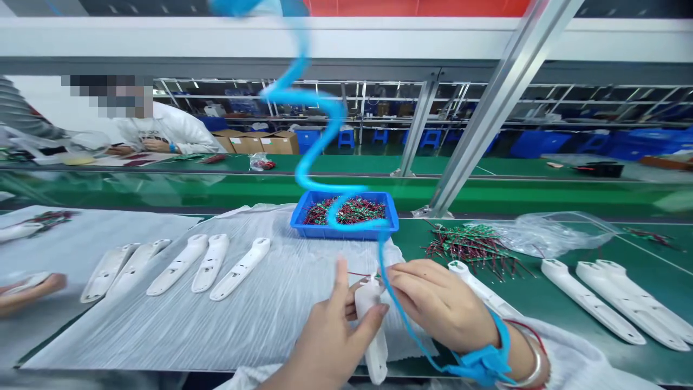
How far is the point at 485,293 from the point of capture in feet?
0.968

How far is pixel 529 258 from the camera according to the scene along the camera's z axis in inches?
15.01

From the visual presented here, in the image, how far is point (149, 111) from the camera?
0.920 metres

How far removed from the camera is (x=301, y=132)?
327.9 cm

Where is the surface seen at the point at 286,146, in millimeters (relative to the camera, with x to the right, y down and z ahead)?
(-736, -766, 2052)

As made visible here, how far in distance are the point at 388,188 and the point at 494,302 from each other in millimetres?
650

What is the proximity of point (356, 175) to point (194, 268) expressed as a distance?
0.660 m

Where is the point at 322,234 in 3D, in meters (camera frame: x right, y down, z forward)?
(-0.059, 0.128, 0.407)

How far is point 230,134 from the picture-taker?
196.4 cm

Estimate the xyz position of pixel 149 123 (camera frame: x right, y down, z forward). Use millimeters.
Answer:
(-1145, -541, 971)

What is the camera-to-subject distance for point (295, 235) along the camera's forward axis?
42.4 centimetres

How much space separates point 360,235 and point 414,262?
22.2 cm

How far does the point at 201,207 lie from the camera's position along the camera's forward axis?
1.567 meters

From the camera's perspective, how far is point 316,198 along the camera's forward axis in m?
0.520

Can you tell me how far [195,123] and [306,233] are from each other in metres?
1.248

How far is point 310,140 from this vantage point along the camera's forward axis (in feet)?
11.048
